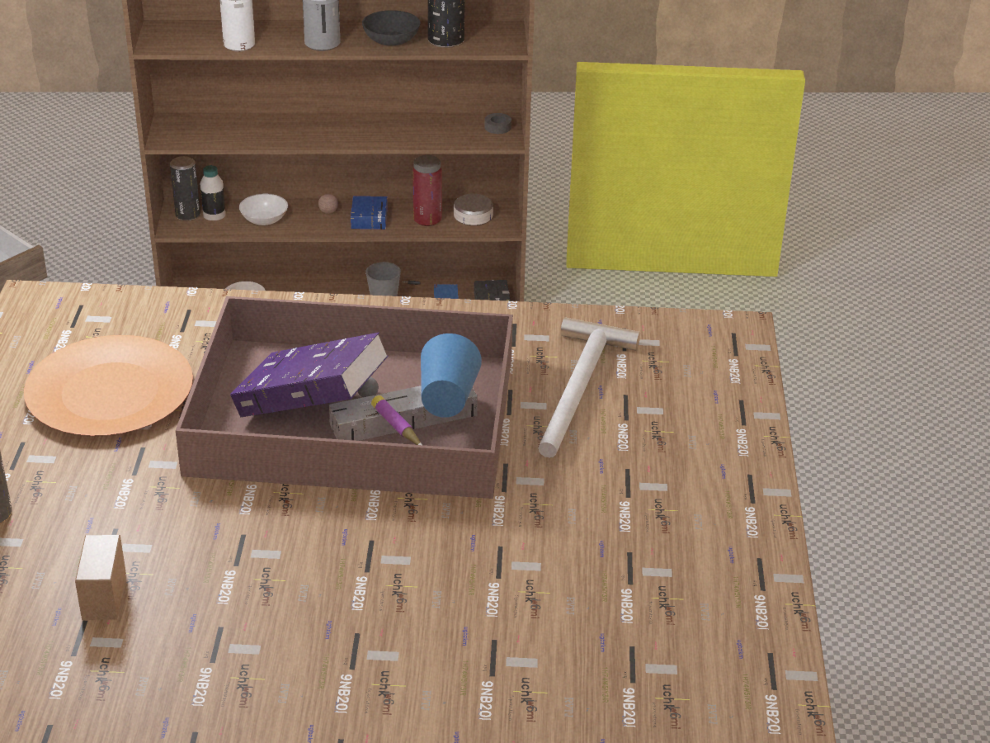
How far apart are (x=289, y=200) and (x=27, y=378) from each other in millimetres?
1511

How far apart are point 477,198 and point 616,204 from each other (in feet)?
1.131

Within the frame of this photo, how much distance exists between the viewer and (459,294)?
12.598 ft

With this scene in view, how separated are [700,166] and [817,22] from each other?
1.011 meters

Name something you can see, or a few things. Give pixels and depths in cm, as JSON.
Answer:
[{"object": "block", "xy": [101, 577], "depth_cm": 192.1}, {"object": "ball", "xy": [369, 388], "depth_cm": 227.5}]

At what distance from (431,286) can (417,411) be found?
165.4 centimetres

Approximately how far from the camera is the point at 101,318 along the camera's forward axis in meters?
2.438

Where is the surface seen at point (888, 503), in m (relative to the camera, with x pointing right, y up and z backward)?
(0.767, -0.257, -3.306)

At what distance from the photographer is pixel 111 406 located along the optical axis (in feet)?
7.439

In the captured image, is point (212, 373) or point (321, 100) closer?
point (212, 373)

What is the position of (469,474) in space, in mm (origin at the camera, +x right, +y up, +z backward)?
(-32, -128, -2118)

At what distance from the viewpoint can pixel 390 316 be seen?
92.42 inches

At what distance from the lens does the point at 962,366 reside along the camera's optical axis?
12.050 ft

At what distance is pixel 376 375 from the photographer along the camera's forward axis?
2.336 m

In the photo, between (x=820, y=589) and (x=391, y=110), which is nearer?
(x=820, y=589)

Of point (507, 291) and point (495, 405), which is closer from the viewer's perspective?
point (495, 405)

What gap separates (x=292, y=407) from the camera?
219.6cm

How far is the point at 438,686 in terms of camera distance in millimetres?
1884
